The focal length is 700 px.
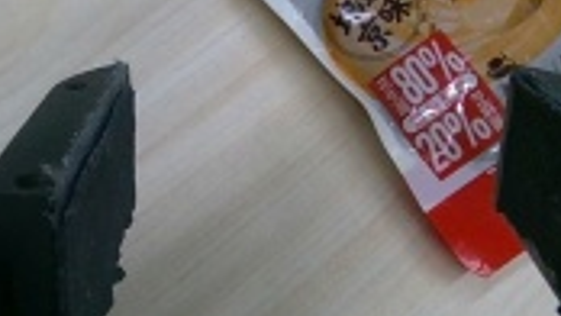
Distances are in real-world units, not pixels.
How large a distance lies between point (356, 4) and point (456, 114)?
3.6 cm

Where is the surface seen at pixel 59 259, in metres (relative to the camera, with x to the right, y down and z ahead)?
(-0.021, 0.010, 0.069)

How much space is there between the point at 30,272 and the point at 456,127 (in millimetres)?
123

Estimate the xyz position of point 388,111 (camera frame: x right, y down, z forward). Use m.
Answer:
(0.026, -0.012, 0.173)

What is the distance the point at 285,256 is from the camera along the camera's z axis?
0.167 meters

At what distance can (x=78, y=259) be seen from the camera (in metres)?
0.074

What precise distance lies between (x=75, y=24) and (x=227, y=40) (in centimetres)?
3.9

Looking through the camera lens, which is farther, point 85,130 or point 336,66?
point 336,66

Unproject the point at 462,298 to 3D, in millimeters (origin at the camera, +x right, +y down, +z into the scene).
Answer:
(43, 33, 172)

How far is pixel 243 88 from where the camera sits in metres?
0.178

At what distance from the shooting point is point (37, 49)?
0.560 feet

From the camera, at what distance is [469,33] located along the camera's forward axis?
0.568 feet

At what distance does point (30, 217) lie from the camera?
68 mm

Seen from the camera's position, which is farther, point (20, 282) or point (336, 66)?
point (336, 66)

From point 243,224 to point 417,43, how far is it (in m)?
0.061

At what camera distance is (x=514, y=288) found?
0.175 metres

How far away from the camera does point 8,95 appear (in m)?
0.166

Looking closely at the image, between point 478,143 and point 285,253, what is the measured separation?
0.175ft

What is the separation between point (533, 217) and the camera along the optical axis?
9.5 centimetres
